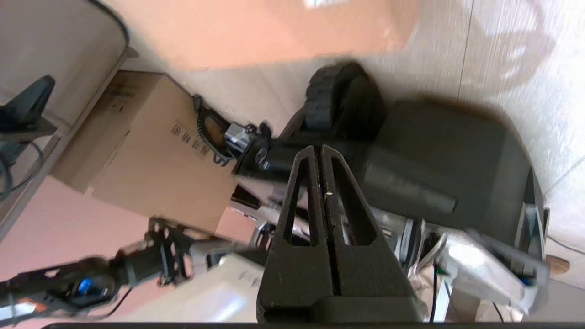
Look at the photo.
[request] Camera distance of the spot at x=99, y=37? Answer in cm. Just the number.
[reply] 68.2
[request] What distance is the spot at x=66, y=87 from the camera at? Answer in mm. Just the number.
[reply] 644
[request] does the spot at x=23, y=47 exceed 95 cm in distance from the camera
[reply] no
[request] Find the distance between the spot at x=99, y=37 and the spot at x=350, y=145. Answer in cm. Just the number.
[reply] 65.4
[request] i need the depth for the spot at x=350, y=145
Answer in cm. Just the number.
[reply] 42.4
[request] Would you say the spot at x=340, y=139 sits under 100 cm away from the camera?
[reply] yes
